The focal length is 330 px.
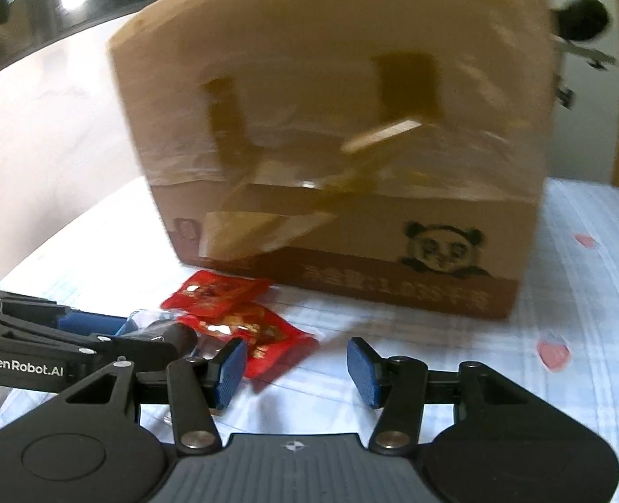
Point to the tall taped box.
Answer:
(342, 146)

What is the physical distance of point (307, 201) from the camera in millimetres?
185

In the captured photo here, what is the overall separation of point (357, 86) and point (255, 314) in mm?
151

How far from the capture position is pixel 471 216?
159 millimetres

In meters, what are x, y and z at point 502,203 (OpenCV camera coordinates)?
(0.098, -0.025, 0.147)

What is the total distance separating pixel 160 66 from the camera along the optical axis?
18.1 cm

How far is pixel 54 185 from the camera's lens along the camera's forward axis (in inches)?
34.11

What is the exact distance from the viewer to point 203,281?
0.854 feet

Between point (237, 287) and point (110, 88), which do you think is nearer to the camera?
point (237, 287)

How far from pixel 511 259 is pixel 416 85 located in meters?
0.11

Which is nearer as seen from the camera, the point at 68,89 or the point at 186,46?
the point at 186,46

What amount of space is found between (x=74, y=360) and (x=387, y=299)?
0.613 ft

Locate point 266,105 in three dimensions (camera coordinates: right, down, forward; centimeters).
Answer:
(-2.3, -8.1, 17.0)

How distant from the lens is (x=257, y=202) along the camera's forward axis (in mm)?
198

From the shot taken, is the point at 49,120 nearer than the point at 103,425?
No

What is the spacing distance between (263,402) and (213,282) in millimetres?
119

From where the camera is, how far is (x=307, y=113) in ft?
0.54

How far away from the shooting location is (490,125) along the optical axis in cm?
12.8
